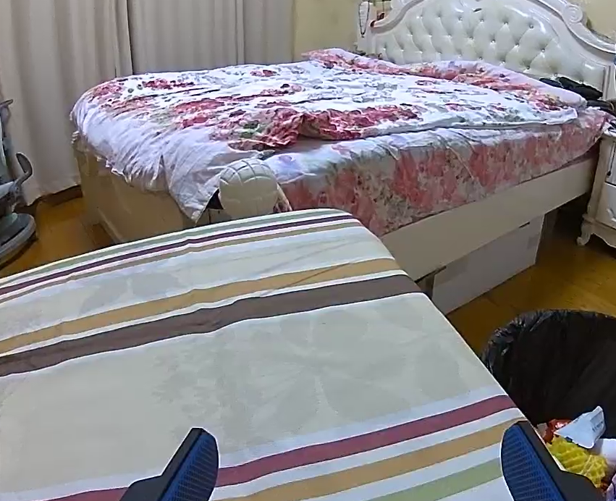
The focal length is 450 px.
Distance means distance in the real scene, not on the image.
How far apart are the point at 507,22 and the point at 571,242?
4.104ft

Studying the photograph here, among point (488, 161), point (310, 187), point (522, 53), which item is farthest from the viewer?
point (522, 53)

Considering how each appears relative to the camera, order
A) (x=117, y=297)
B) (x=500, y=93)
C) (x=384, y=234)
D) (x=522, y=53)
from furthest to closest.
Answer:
(x=522, y=53)
(x=500, y=93)
(x=384, y=234)
(x=117, y=297)

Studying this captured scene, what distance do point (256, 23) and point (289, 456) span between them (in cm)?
332.3

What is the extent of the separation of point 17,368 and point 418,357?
1.017ft

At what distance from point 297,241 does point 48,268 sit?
28.2cm

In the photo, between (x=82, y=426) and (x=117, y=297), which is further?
(x=117, y=297)

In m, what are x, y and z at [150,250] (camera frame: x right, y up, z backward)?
(-0.165, 0.004, -0.446)

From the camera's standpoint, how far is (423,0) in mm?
2401

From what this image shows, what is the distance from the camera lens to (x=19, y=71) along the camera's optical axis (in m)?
2.123

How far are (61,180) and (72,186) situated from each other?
0.311ft

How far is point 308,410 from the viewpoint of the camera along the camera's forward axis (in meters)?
0.246

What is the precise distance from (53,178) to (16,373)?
2745 millimetres

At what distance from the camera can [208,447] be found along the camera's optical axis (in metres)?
0.106

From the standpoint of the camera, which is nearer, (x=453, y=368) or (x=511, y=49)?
(x=453, y=368)

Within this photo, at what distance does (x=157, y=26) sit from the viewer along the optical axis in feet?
8.397

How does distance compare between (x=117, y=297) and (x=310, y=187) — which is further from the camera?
(x=310, y=187)

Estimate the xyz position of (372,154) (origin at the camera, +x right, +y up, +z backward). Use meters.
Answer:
(0.121, 0.188, -0.842)

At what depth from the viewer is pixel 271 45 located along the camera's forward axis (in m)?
3.131

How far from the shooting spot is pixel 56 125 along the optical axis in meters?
2.417

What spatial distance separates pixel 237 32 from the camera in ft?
9.582

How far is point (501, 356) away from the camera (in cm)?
38.7

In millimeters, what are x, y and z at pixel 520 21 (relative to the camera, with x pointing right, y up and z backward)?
(1070, 1276, -1950)
